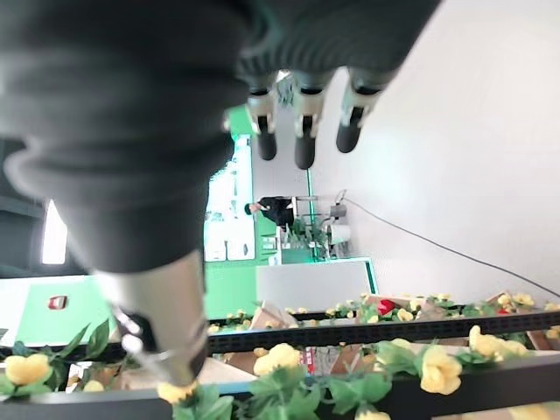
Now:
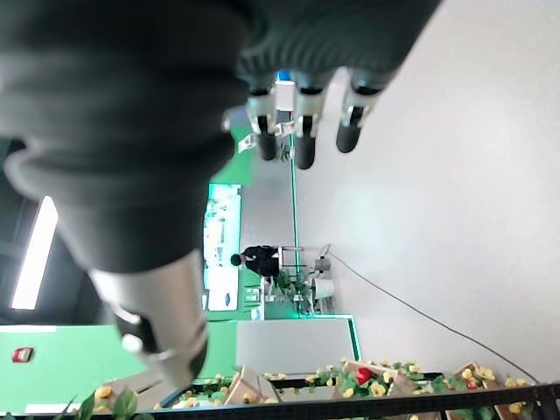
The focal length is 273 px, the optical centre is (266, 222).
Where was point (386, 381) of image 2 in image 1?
[413, 308]
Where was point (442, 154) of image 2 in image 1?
[483, 67]
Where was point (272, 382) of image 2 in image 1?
[293, 315]
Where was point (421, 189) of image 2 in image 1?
[455, 113]
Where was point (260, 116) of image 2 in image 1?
on the gripper
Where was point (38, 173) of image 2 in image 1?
on the gripper
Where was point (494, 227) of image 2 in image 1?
[542, 144]
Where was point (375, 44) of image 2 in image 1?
on the gripper
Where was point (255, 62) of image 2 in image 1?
on the gripper
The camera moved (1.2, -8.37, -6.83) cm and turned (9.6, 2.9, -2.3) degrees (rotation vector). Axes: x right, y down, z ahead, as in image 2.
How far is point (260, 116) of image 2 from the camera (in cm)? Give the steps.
In image 1: it moves with the camera, so can't triangulate
Depth by eye ≈ 16.0 cm
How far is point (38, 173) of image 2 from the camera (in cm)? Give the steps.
In image 1: it moves with the camera, so can't triangulate
Depth by eye ≈ 6.0 cm
